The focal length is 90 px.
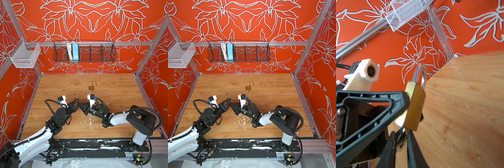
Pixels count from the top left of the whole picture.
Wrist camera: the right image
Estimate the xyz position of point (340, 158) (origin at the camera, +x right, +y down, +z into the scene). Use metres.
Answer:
(-0.061, 0.055, 0.065)

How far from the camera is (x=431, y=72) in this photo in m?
0.720

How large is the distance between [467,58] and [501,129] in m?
0.425

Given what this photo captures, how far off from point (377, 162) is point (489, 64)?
22.80 inches

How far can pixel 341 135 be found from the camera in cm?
7.4

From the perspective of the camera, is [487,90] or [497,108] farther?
[487,90]

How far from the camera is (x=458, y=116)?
1.091ft

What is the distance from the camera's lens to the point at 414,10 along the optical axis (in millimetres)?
553

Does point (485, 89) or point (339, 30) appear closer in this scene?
point (485, 89)

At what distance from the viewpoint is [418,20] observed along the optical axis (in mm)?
623

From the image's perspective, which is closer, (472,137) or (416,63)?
(472,137)

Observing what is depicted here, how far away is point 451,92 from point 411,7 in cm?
50.0

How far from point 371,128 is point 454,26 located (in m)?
0.690

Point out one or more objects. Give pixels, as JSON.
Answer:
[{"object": "small silver key", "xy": [401, 140]}]

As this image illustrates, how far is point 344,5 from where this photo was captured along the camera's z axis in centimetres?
41.1

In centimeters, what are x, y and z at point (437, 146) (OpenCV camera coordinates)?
(4.6, 16.4, 28.8)

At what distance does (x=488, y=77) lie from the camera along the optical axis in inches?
15.99

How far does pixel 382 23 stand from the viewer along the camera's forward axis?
494 mm
